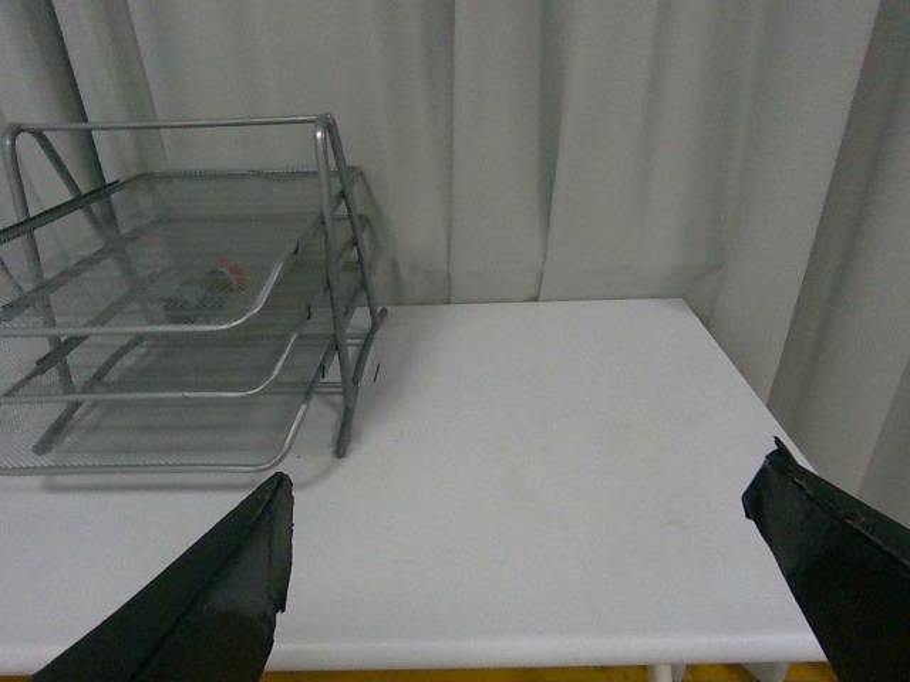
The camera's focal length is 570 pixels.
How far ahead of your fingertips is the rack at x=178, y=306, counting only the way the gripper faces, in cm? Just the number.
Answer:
32.1
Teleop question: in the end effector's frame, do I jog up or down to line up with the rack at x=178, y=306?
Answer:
down
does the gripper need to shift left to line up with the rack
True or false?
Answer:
true
